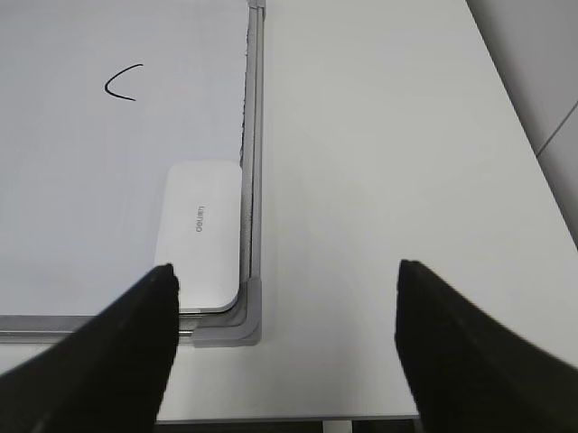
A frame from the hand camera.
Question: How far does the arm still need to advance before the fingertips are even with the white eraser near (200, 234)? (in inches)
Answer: Around 8.1 inches

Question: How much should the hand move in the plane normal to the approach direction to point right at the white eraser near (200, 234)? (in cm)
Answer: Left by 6.4 centimetres; down by 9.3 centimetres

